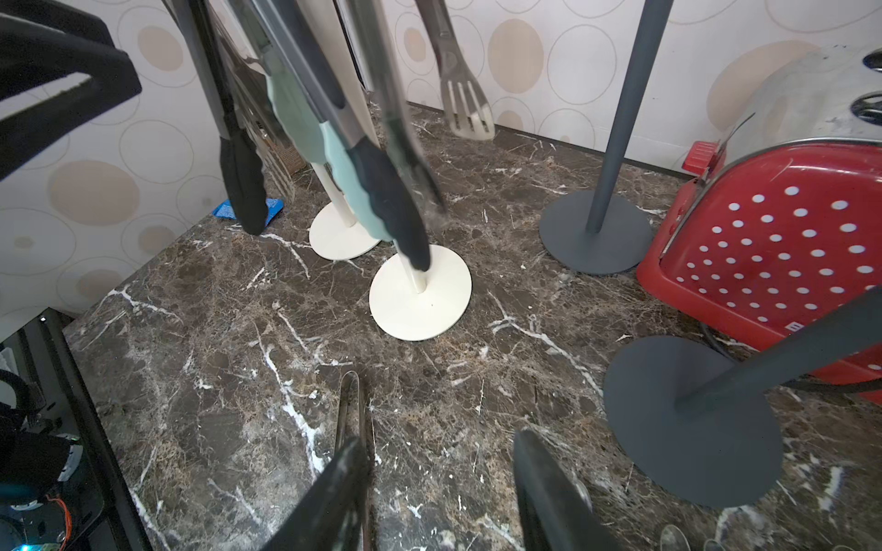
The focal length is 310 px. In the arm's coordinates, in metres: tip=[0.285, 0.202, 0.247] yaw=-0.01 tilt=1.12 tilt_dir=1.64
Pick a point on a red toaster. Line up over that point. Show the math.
Red toaster: at (764, 253)
Going straight down, the gripper lands at: (483, 499)
Offset right in the image ≈ 0.240 m
Offset up in the image ≈ 0.144 m
Image right, in the arm's axes = (cos(yaw), sin(yaw)) = (cos(-0.01), sin(-0.01)) = (1.000, -0.010)
Image up, in the arm's axes = (-sin(yaw), cos(yaw)) = (0.010, 1.000)
Move = offset right · image right + offset up · image up = 0.240 · (1.000, -0.010) + 0.144 · (0.010, 1.000) = (0.241, 0.142) m
Target = tip + move = (0.285, 0.202) + (0.241, 0.142) = (0.526, 0.344) m
Distance to move = √(0.241² + 0.142²) = 0.280 m
Already lined up (within 0.02 m)? 0.280 ≥ 0.02, so no
